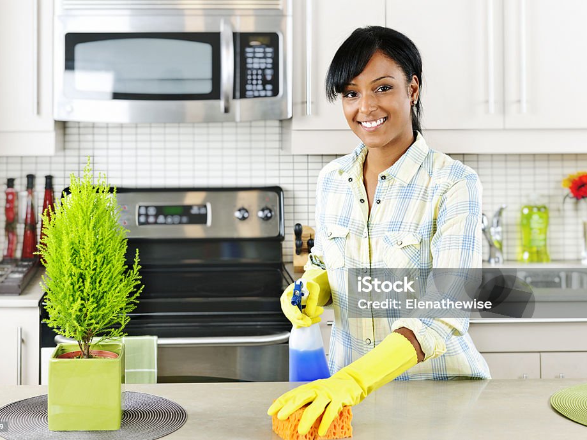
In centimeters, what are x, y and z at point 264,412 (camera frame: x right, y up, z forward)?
(-5, -33, 119)

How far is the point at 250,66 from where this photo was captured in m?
2.43

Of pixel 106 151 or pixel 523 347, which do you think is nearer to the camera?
pixel 523 347

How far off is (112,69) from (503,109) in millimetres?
1397

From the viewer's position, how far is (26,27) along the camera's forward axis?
2.41 m

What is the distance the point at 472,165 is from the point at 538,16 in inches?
25.6

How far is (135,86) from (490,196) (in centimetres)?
149

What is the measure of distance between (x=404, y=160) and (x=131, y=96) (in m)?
1.18

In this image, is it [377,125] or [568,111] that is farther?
[568,111]

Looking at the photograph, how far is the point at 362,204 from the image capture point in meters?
1.67

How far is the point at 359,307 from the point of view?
5.49ft

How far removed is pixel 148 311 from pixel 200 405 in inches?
40.1

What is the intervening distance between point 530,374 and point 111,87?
1.74 m

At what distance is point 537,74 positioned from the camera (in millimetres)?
2496

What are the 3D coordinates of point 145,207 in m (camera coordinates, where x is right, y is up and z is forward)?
(-0.59, 0.05, 2.72)

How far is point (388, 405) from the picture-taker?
4.03ft

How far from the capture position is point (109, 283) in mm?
1079

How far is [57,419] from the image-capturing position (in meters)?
1.07

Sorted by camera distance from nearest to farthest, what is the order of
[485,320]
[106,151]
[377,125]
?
[377,125] < [485,320] < [106,151]

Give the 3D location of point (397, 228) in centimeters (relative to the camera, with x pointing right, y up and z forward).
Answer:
(24, -2, 160)

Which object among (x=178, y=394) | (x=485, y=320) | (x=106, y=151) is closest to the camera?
(x=178, y=394)

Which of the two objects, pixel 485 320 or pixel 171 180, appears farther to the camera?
pixel 171 180

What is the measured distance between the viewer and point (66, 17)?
7.81ft
